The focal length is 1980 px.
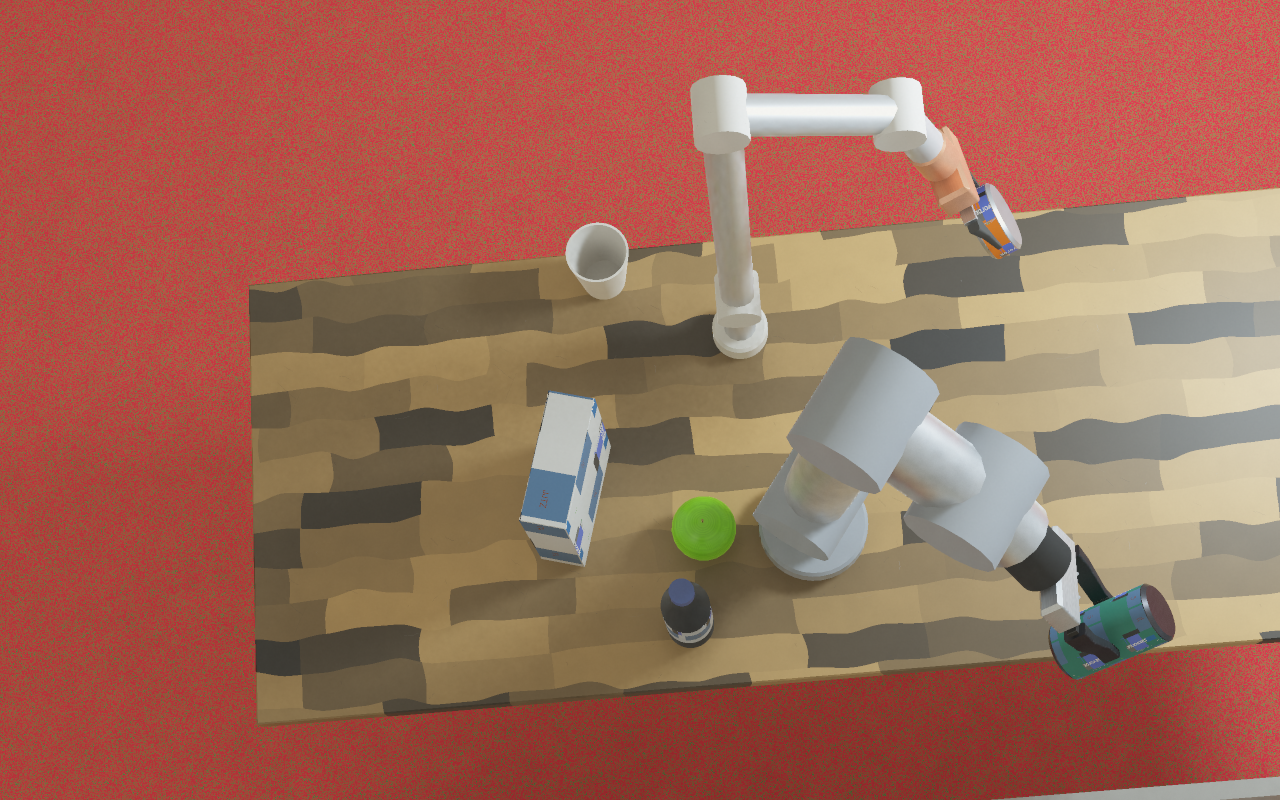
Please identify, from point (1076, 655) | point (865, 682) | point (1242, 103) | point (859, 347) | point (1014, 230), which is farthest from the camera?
point (1242, 103)

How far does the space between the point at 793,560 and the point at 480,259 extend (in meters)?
1.13

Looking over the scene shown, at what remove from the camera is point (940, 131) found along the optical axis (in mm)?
2135

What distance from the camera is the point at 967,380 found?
2.59 m

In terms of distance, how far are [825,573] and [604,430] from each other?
33.2cm

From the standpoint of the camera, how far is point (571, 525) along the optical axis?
2.38 meters

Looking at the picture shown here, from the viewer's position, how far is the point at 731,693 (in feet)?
10.47

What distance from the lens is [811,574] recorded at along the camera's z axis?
249.9 cm

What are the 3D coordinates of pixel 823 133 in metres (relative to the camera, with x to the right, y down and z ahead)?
(0.187, -0.271, 2.019)

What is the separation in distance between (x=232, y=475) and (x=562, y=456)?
45.54 inches

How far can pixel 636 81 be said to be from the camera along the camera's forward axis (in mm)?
3503

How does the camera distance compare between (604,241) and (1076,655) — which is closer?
(1076,655)

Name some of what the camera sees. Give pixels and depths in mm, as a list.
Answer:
- can (1120, 626): 2104 mm
- box (566, 478): 2357 mm

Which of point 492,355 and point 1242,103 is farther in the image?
point 1242,103

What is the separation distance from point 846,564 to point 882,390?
644 millimetres

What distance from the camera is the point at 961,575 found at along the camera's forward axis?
8.262ft

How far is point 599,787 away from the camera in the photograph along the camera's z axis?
10.383 feet

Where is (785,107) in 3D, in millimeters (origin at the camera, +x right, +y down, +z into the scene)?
(145, -292, 1977)
